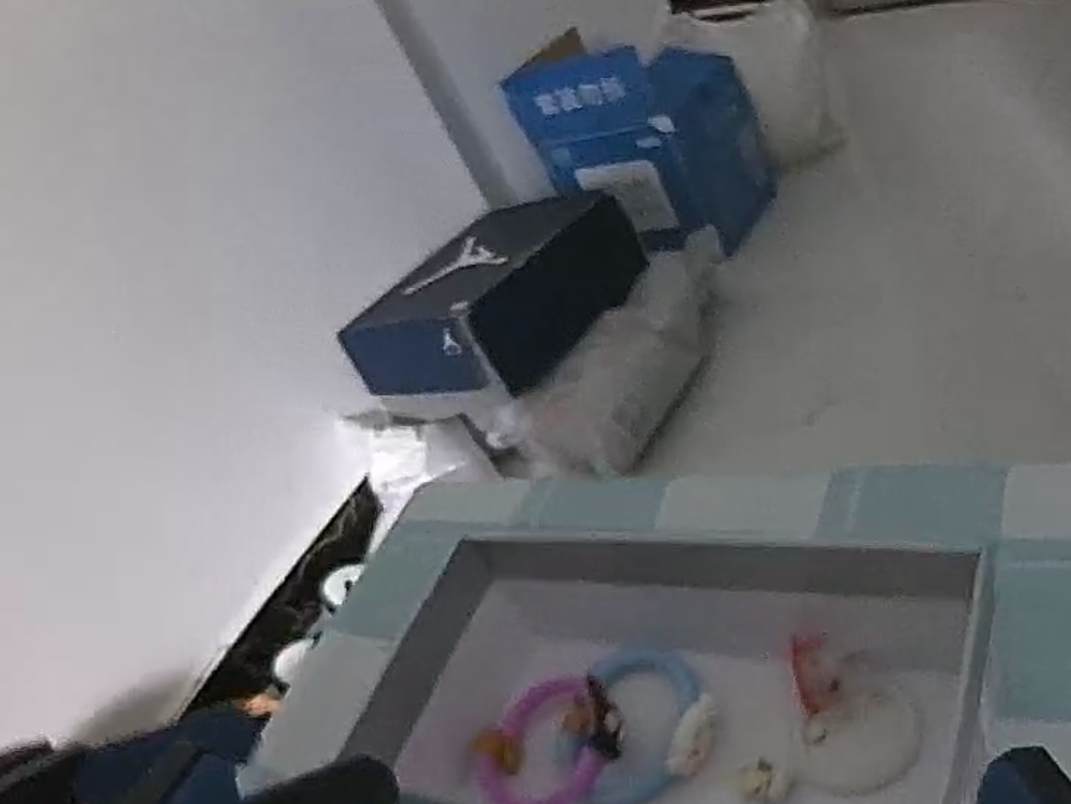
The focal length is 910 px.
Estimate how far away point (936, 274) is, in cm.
115.9
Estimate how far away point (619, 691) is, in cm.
31.4
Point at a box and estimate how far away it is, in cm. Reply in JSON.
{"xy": [478, 324], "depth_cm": 100.6}
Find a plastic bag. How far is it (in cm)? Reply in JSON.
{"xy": [600, 409], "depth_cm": 105.0}
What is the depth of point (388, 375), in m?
1.132
